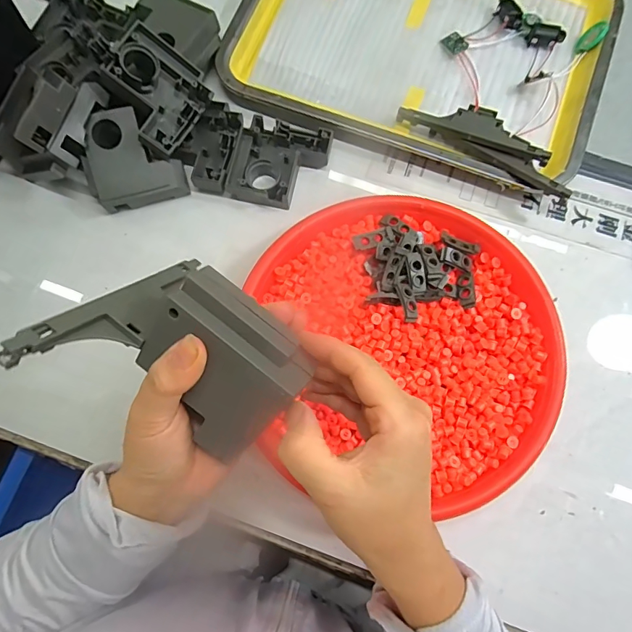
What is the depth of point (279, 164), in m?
0.370
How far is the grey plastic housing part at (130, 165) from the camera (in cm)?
36.7
